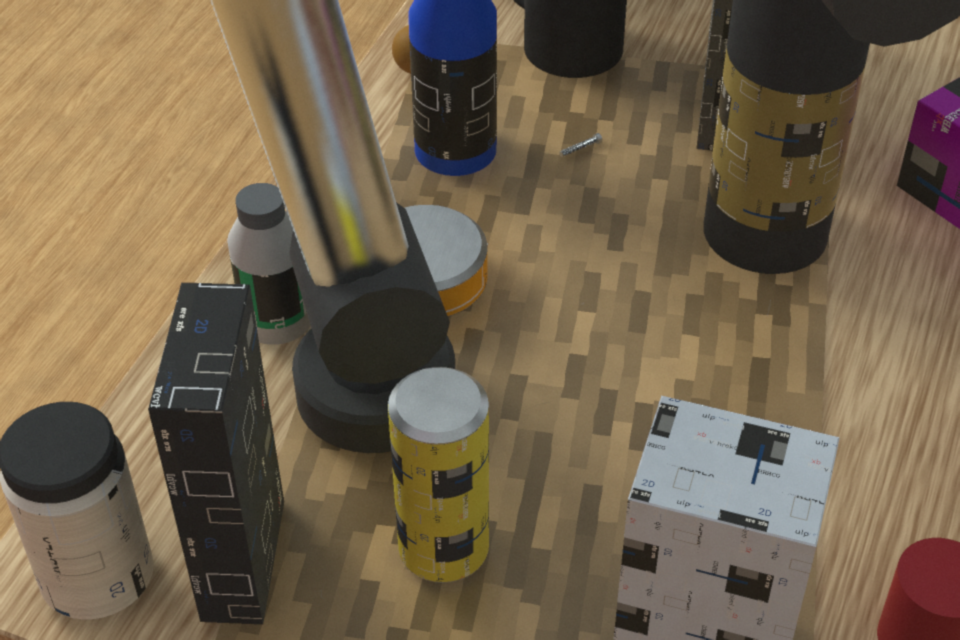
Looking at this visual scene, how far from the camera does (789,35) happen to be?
0.930 meters

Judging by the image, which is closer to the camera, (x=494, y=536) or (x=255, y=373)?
(x=255, y=373)

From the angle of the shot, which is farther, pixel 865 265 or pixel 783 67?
pixel 865 265

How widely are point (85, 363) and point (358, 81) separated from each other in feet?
4.769

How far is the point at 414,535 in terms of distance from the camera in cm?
86.5

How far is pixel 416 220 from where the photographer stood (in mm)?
1058

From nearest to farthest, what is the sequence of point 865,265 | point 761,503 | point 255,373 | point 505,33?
point 761,503 < point 255,373 < point 865,265 < point 505,33

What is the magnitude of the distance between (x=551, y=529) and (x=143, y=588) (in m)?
0.239

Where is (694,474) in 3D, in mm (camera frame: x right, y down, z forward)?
(103, 74, 741)

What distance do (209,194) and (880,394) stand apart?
158.5cm

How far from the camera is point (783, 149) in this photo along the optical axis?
0.991 m

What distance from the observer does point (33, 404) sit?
6.925 ft

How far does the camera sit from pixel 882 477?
949mm

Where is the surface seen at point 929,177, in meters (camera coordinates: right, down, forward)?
(0.320, -0.101, 1.103)

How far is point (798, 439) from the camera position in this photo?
75.6 centimetres

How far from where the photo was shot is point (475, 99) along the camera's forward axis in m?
1.098

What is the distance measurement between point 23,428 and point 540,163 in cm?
47.3

